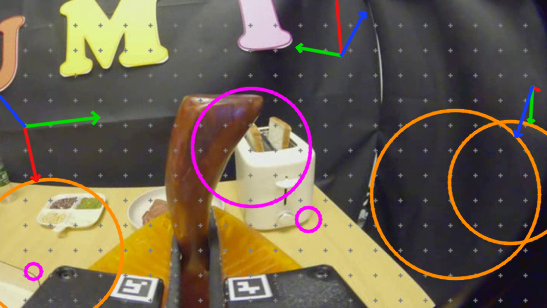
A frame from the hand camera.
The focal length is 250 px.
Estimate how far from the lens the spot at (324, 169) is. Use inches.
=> That's 34.4 in.
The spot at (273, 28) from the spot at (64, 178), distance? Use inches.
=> Around 33.8 in, point to point.
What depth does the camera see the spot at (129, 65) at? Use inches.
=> That's 21.7 in.
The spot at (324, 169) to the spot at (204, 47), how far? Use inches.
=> Just about 24.1 in.
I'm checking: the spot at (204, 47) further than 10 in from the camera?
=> Yes.
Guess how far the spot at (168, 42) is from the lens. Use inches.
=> Approximately 22.4 in.
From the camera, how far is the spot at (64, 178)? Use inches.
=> It's roughly 22.3 in from the lens.
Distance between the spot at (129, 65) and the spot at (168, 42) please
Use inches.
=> approx 5.4 in
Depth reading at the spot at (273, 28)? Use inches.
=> Roughly 24.7 in from the viewpoint.
